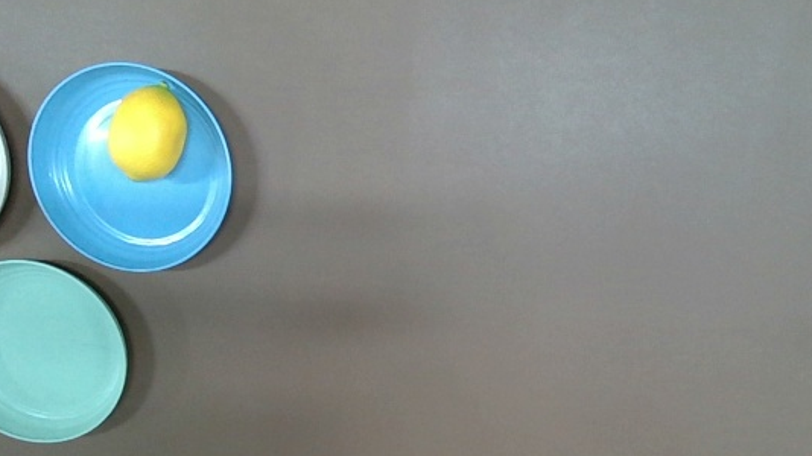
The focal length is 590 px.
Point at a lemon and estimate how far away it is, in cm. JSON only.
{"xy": [148, 126], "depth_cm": 50.9}
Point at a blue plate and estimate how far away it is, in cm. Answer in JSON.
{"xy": [131, 225], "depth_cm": 58.6}
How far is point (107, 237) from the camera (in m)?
0.58
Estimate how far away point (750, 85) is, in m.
0.54
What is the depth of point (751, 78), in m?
0.54
